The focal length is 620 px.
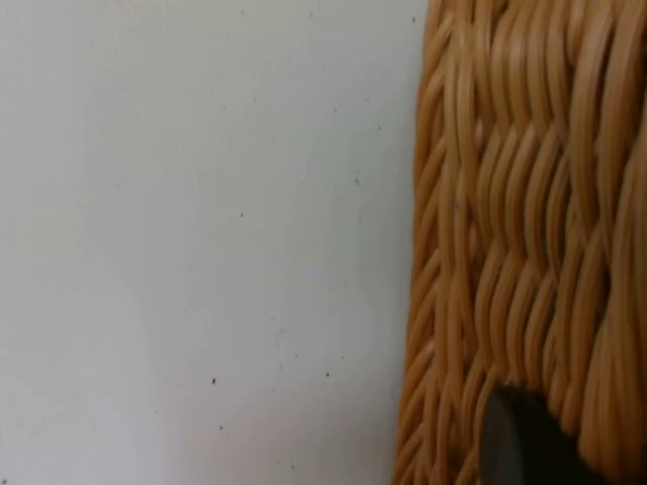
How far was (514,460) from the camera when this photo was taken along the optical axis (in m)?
0.095

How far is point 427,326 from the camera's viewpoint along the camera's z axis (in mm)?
154

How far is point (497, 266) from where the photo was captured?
5.10 inches

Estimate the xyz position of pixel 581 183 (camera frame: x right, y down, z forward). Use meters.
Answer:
(0.041, -0.011, 0.101)

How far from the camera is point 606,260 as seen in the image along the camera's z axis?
0.100m

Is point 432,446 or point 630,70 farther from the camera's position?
point 432,446

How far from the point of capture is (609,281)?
101mm

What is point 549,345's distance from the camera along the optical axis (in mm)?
115

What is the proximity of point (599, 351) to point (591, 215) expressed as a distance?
0.022 m

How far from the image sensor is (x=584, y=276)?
10.3 centimetres

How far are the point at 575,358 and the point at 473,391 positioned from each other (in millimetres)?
38

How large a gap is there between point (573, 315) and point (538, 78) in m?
0.043

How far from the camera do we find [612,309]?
0.309ft

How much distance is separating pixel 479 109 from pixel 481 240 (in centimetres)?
2.8

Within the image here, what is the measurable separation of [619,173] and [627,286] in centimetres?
1.7

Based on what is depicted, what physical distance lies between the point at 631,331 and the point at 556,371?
0.070 feet

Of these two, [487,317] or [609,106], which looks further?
[487,317]

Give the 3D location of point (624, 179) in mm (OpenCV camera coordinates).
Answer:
(45, -11, 95)

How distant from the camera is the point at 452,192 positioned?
0.139 meters

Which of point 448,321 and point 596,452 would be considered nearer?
point 596,452

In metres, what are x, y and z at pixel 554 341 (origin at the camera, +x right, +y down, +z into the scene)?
(0.041, 0.016, 0.114)
